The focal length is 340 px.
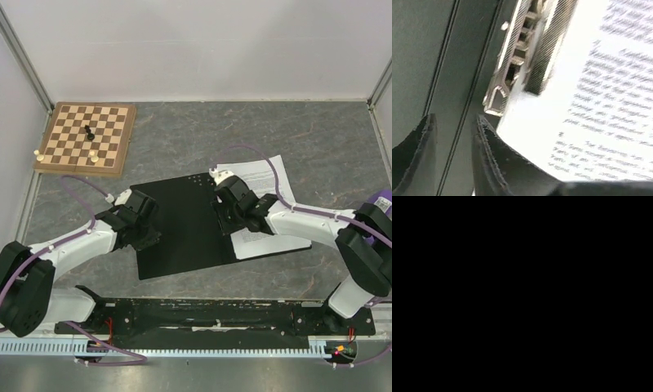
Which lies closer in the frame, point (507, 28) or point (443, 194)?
point (507, 28)

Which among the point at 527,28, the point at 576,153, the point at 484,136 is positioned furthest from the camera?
the point at 576,153

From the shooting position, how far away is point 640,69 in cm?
17.2

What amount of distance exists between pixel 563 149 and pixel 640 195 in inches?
5.86

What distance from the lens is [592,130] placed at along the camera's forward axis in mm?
181

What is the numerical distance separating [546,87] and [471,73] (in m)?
0.04

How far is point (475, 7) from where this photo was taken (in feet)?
0.53

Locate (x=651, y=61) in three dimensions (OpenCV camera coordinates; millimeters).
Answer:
(59, -17, 171)

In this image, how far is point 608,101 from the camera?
17.6cm

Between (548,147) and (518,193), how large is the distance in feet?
0.38

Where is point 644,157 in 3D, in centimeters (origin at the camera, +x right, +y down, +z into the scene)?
(6.0, 3.0, 18.7)

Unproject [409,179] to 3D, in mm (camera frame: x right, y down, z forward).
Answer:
(-26, 19, 75)

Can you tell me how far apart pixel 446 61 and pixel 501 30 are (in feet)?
0.10

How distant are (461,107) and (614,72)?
7.6 cm

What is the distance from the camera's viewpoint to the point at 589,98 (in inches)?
6.89

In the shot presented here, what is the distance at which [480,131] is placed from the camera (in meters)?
0.12

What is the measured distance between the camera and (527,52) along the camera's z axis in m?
0.17

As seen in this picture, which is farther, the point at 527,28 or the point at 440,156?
the point at 440,156

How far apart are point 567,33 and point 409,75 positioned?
8.1cm

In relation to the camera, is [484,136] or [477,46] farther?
[477,46]

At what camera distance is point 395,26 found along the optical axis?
161mm

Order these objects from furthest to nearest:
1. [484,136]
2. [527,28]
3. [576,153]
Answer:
[576,153] > [527,28] > [484,136]

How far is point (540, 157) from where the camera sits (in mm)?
184
